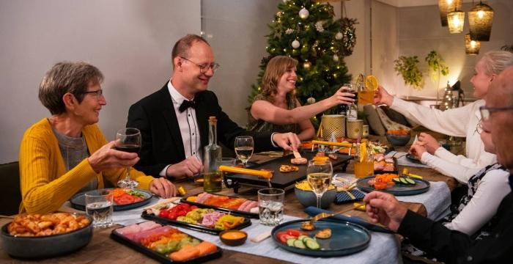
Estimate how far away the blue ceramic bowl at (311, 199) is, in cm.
190.7
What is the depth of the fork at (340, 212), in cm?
166.6
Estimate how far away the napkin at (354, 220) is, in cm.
165.1
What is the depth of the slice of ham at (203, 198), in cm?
197.2
